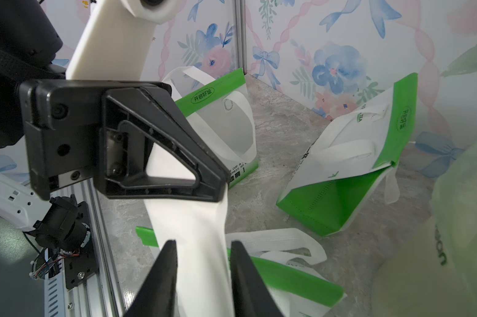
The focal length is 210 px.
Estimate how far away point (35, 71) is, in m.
0.157
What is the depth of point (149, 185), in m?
0.122
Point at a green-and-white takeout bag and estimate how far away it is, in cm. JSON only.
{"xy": [355, 153], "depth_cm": 31.0}
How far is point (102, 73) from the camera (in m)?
0.129
